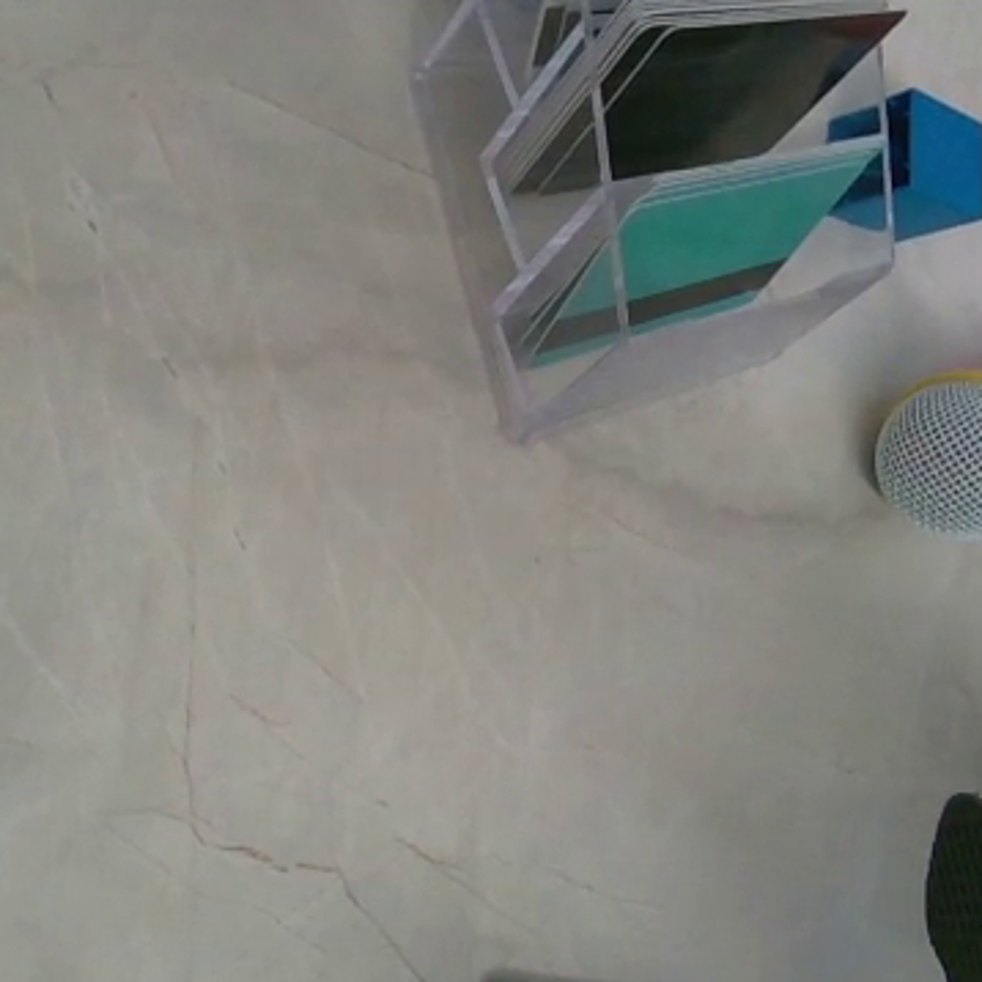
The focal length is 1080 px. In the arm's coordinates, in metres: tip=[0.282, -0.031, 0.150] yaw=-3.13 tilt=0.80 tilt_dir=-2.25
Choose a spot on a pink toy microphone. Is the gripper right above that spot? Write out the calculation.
Pink toy microphone: at (972, 451)
Where the gripper would land: (11, 717)
Offset right in the image ~ 0.252 m
Offset up in the image ~ 0.060 m
Image right, in the arm's axes = (cos(yaw), sin(yaw)) = (cos(-3.13), sin(-3.13)) = (-1.000, -0.012)
Image up, in the arm's axes = (-sin(yaw), cos(yaw)) = (0.012, -1.000)
Move = offset right * image right + offset up * image up = 0.252 * (-1.000, -0.012) + 0.060 * (0.012, -1.000) = (-0.251, -0.063) m
New position = tip + move = (0.282, -0.031) + (-0.251, -0.063) = (0.031, -0.094) m
Length of the move = sqrt((-0.251)**2 + (-0.063)**2) = 0.259 m
Lined up (within 0.02 m)? 0.259 >= 0.02, so no
